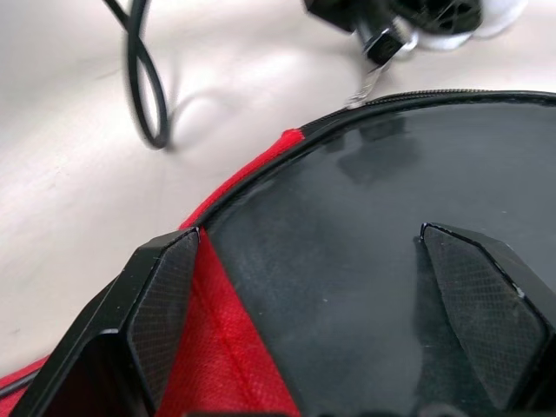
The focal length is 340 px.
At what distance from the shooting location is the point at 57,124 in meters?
0.150

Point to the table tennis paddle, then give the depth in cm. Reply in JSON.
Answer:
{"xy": [391, 252], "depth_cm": 10.3}

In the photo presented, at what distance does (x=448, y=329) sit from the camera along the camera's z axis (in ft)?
0.287

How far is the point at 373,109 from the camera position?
12.6 centimetres

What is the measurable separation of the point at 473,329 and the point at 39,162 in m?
0.160

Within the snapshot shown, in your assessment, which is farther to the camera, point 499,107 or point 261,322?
point 499,107

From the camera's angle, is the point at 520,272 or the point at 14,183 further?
the point at 14,183

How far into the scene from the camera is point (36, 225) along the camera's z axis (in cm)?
12.1

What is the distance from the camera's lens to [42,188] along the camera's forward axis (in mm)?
131

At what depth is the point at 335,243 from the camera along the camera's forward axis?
0.344ft

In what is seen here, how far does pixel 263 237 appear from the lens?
0.344 feet

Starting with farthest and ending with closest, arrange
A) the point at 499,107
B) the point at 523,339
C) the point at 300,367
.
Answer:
the point at 499,107
the point at 300,367
the point at 523,339

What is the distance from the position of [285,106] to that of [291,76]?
0.77 inches

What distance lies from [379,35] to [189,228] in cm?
10.3

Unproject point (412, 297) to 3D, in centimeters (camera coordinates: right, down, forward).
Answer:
(3.9, 2.5, 9.5)

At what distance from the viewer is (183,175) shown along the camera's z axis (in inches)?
5.16

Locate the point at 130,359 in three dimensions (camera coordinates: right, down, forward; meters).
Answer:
(-0.025, 0.027, 0.060)

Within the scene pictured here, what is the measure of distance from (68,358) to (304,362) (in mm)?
54
